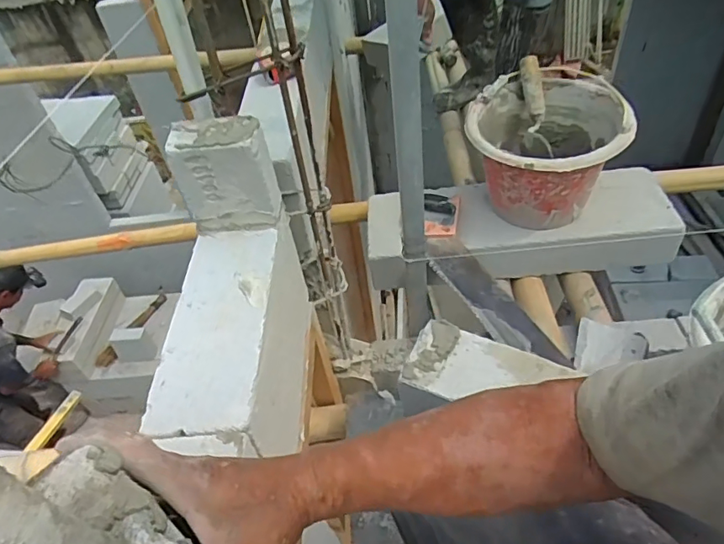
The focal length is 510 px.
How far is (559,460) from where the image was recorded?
0.34 meters

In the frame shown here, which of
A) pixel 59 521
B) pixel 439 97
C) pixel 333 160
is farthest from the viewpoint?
pixel 333 160

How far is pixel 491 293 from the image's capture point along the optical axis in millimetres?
857

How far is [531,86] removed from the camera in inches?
37.55

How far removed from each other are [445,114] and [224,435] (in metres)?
1.31

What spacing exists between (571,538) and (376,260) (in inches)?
25.38

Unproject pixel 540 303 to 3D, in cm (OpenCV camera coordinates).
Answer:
(35.8, 6.2, 102.0)

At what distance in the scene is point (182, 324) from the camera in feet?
1.75

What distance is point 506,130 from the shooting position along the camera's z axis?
103.0cm

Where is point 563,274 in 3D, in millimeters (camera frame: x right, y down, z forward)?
(412, 5, 1035)

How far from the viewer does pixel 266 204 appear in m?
0.60

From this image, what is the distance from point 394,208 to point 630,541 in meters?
0.72

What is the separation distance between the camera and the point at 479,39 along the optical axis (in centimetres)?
146.5

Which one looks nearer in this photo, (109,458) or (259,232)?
(109,458)

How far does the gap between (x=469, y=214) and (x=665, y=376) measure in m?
0.76

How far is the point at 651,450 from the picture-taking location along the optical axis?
28.8 cm

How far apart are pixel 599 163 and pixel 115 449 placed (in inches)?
31.86

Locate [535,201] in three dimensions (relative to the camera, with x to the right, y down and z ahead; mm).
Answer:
(317, -129, 926)

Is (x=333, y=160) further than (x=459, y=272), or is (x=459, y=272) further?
(x=333, y=160)

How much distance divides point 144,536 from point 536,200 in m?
0.83

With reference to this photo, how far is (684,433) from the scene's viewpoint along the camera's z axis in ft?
0.90

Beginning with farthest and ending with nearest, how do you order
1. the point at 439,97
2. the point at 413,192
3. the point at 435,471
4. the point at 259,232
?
1. the point at 439,97
2. the point at 413,192
3. the point at 259,232
4. the point at 435,471

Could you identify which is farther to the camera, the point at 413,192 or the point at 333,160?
the point at 333,160
